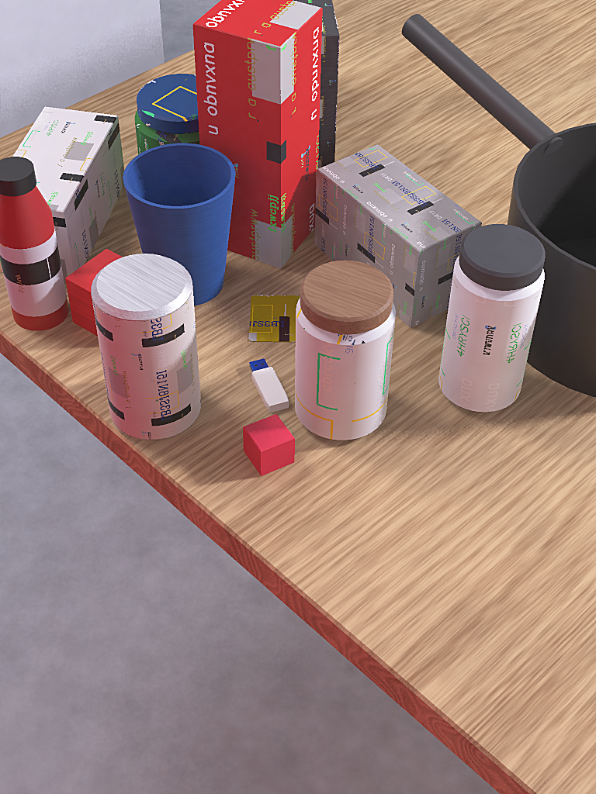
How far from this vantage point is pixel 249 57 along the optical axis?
0.826 meters

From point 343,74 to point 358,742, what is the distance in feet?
2.822

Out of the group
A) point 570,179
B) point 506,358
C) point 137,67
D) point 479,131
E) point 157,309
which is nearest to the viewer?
point 157,309

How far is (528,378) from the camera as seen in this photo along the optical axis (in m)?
0.867

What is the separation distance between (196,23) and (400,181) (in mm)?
199

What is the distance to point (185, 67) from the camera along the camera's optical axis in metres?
1.173

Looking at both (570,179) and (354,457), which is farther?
(570,179)

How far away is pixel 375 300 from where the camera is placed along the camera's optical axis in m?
0.747

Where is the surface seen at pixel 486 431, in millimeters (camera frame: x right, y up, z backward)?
(135, -25, -828)

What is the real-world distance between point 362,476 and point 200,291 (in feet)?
0.703

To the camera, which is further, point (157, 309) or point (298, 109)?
point (298, 109)

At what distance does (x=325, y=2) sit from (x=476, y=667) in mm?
547

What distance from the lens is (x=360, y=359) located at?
758mm

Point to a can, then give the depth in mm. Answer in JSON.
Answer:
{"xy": [148, 345], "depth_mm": 748}

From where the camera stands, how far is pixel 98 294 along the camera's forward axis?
743 millimetres

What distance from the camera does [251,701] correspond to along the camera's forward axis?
1563 mm

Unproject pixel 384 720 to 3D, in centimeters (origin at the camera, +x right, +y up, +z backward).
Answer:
(11.6, -43.4, -154.5)

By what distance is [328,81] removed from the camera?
929 mm
